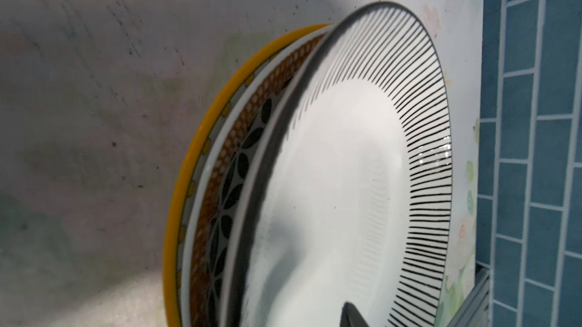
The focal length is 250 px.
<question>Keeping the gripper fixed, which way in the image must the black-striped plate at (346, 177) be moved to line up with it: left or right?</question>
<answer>left</answer>
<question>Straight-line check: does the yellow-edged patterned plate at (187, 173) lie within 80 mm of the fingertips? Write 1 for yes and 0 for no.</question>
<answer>1</answer>
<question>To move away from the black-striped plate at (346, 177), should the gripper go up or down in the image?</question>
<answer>down</answer>
